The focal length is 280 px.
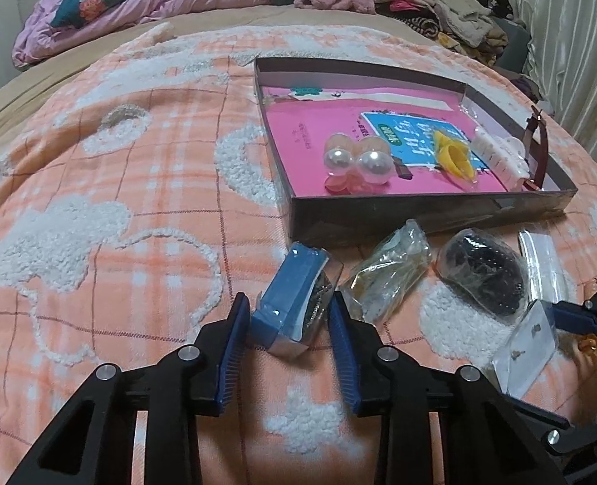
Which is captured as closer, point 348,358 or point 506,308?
point 348,358

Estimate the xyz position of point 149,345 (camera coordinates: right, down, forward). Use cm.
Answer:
(-6.9, 4.9, 11.1)

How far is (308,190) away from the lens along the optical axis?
177mm

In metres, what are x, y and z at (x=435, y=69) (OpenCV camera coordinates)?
(0.296, -0.361, 0.456)

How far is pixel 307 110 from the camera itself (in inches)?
9.61

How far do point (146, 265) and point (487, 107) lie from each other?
1.367ft

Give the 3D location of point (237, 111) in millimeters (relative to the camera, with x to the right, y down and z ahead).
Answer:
(-56, -122, 235)

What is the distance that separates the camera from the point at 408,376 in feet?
0.226

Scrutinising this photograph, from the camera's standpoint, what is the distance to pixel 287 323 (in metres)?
0.099

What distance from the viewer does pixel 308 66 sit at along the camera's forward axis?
0.267 meters

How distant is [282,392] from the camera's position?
10.9 centimetres

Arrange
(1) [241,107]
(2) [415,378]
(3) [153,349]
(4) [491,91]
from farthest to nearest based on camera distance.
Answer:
(4) [491,91] > (1) [241,107] > (3) [153,349] > (2) [415,378]

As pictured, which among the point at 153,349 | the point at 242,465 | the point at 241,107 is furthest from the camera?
the point at 241,107

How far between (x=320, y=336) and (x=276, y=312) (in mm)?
36

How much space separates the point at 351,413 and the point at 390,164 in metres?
0.137

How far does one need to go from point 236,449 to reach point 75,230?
0.533 ft

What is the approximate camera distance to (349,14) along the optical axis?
3.049ft

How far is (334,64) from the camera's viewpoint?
0.271m

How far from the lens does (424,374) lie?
0.228 ft

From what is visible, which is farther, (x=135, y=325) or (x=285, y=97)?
(x=285, y=97)

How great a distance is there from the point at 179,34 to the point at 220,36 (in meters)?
0.213

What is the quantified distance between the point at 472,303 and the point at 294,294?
116mm

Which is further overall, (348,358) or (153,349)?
(153,349)
